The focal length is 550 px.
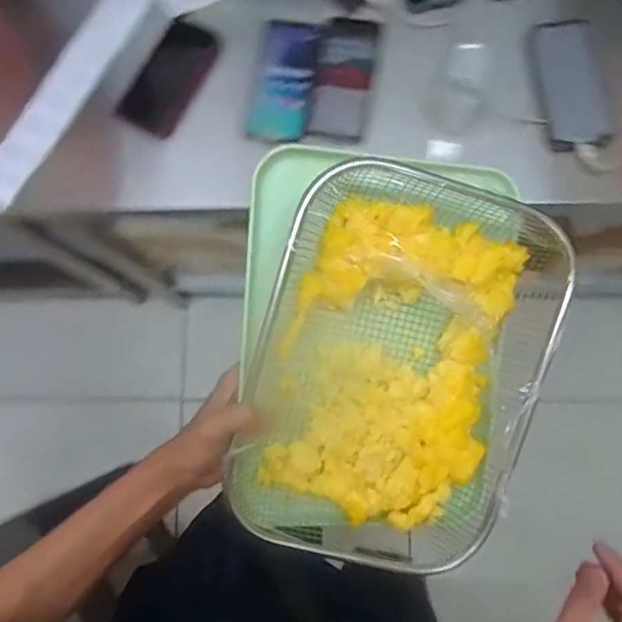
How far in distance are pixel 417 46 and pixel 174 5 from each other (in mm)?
336

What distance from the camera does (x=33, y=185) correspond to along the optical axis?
2.448ft

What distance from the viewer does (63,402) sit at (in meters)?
1.687

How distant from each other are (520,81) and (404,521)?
1.921 ft

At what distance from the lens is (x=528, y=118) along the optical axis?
0.717 meters

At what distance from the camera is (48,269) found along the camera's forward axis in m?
1.529

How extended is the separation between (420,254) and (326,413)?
14.9 centimetres

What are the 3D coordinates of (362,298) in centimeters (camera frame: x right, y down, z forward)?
(4.2, -1.0, 45.2)

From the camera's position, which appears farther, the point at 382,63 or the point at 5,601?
the point at 382,63

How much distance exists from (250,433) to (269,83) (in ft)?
1.673

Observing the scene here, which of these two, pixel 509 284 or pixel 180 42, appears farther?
pixel 180 42

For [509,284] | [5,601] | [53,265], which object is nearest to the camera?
[5,601]

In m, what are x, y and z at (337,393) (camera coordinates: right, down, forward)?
(0.022, 0.069, 0.452)

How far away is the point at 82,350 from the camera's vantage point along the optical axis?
166.7 cm

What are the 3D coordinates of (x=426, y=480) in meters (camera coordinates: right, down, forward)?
(0.096, 0.140, 0.448)

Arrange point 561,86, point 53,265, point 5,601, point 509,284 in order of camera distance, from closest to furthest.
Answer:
point 5,601 → point 509,284 → point 561,86 → point 53,265

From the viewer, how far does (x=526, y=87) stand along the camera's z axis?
2.384 ft

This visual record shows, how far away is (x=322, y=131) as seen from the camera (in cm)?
72.2

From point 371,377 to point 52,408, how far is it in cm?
151.7

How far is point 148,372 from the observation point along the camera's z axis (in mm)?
1677

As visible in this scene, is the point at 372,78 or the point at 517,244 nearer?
the point at 517,244

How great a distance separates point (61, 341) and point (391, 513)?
1.459 metres

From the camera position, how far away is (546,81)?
721mm
